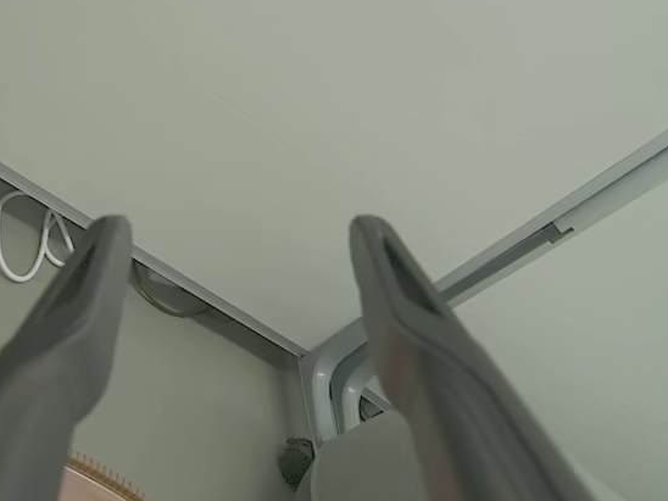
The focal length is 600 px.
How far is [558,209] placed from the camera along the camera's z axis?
0.857m

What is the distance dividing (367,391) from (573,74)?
1.951ft

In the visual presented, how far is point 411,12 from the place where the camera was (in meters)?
0.632

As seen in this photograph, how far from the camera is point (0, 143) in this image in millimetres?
658

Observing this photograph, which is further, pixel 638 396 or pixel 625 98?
pixel 638 396

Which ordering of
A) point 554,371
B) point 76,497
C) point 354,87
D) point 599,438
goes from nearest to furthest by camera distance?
point 76,497 → point 354,87 → point 554,371 → point 599,438

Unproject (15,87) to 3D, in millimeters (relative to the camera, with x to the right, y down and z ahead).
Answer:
(-357, -182, 615)

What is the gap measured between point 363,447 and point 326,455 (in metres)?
0.060

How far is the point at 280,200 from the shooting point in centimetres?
77.9

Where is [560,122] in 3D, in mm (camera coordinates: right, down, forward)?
(276, -159, 758)

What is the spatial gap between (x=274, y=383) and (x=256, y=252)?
28.9cm

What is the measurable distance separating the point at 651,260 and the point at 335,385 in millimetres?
524

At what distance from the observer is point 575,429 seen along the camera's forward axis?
125.6cm

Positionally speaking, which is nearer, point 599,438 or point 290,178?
point 290,178

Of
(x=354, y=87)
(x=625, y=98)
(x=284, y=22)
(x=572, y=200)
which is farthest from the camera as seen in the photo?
(x=572, y=200)

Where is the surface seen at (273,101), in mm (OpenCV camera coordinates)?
(-70, -173, 678)

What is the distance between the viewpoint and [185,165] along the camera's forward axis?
719mm

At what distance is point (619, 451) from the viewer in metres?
1.334

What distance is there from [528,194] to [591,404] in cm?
56.2

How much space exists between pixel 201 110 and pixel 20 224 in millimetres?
308

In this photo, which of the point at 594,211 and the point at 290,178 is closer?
the point at 290,178

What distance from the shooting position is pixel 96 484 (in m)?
0.475

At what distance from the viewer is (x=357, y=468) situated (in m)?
0.717
